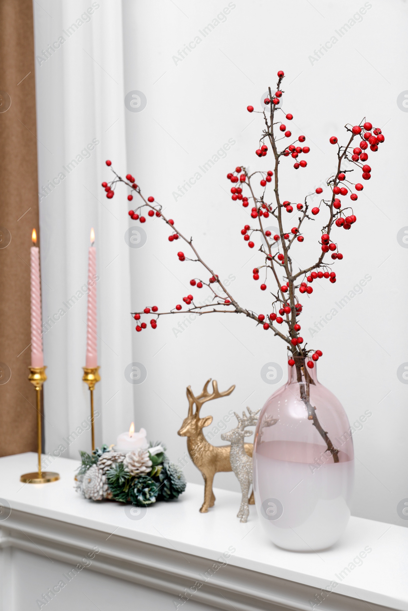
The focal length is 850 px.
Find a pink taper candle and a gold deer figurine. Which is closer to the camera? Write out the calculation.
Pink taper candle: at (92, 305), depth ≈ 164.1 cm
Gold deer figurine: at (202, 445), depth ≈ 140.6 cm
Depths: 140.6 < 164.1
Closer: gold deer figurine
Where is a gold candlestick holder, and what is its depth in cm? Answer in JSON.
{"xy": [39, 474], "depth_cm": 165.4}
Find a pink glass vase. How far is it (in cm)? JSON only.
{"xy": [303, 464], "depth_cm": 122.9}
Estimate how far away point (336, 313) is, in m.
1.563
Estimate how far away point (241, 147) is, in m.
1.686
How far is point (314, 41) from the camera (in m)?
1.577
